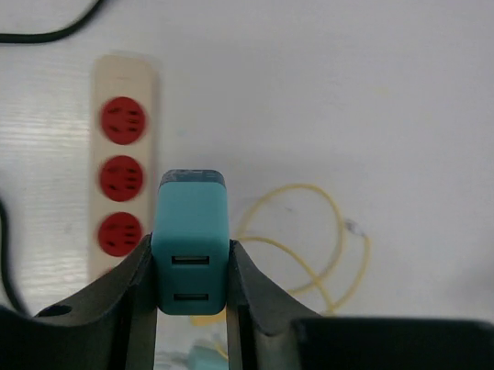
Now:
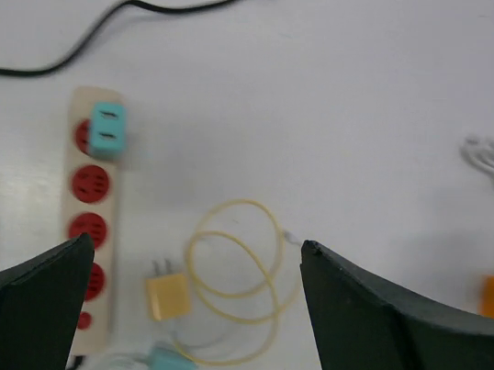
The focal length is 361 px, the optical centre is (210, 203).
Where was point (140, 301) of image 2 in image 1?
hidden
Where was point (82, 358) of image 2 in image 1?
hidden
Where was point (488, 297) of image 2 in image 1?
out of view
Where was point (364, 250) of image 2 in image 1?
[439, 239]
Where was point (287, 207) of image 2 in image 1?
[352, 192]
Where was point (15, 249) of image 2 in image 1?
[42, 248]
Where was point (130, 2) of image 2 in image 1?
out of view
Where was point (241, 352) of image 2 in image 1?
hidden
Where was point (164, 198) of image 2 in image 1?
hidden
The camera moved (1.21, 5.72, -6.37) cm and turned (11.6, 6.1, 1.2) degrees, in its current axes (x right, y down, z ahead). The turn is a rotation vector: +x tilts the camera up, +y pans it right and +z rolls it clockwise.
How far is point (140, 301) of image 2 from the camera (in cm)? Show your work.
In image 1: hidden, so can't triangulate
Estimated depth ≈ 37.5 cm
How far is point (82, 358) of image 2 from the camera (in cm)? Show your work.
In image 1: hidden, so can't triangulate
Estimated depth ≈ 35.0 cm
